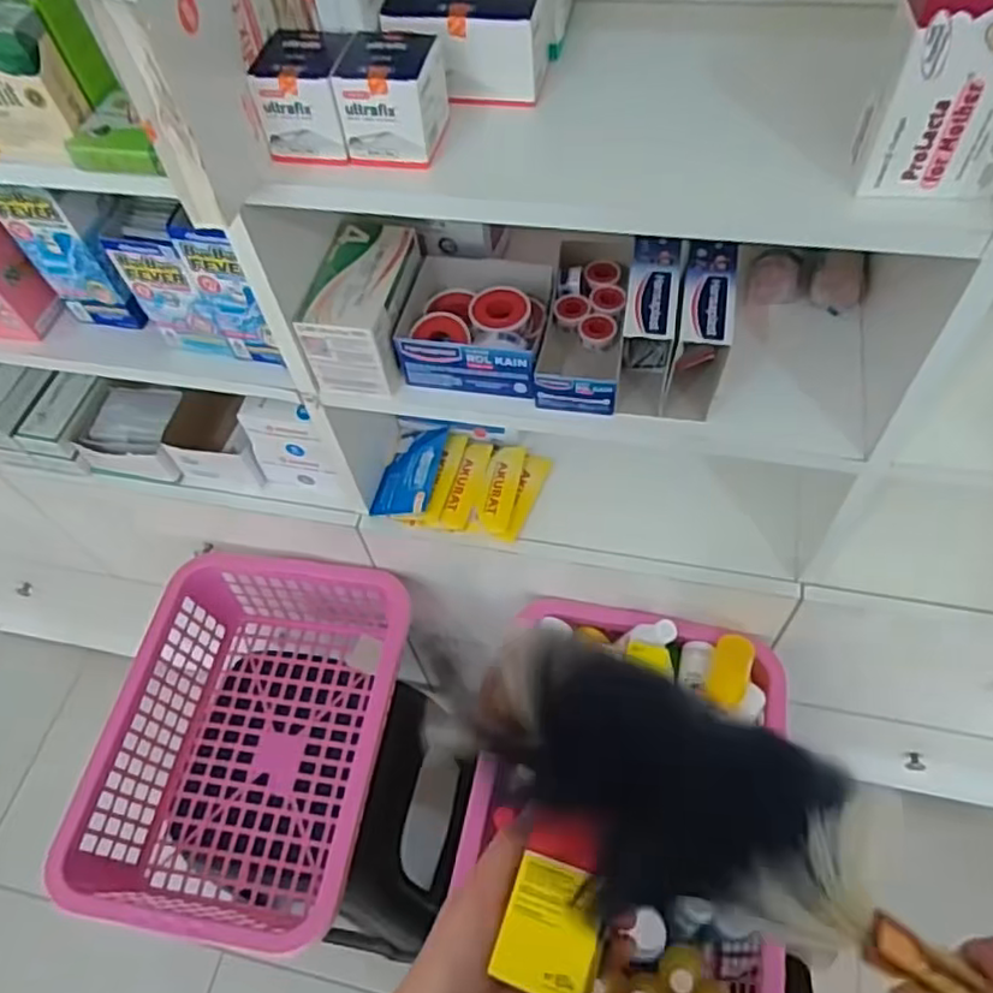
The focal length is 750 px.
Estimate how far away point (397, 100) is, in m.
0.455
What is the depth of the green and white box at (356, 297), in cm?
67.5
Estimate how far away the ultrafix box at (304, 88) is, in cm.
49.5
